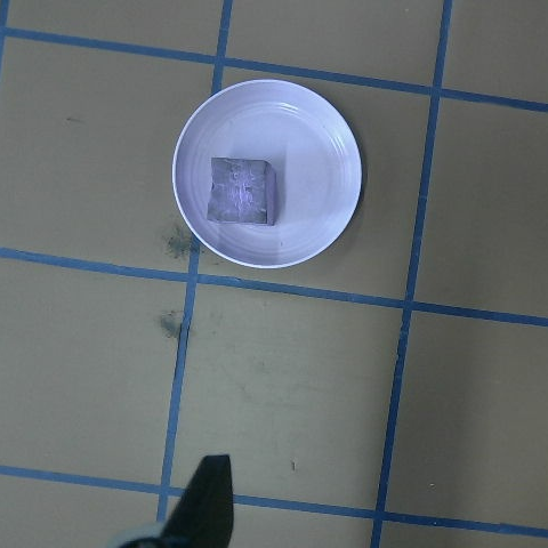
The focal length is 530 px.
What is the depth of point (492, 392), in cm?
59.2
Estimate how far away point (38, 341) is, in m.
0.576
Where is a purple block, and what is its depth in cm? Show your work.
Pixel: (243, 192)
Opposite edges: (211, 189), (275, 193)
Size in pixels = √((275 - 211)² + (193 - 189)²) = 64 px
Physical size ≈ 6.5 cm
Depth = focal length × physical size / size in pixels = 530 × 6.5 / 64 = 53.8 cm
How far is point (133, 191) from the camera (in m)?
0.578
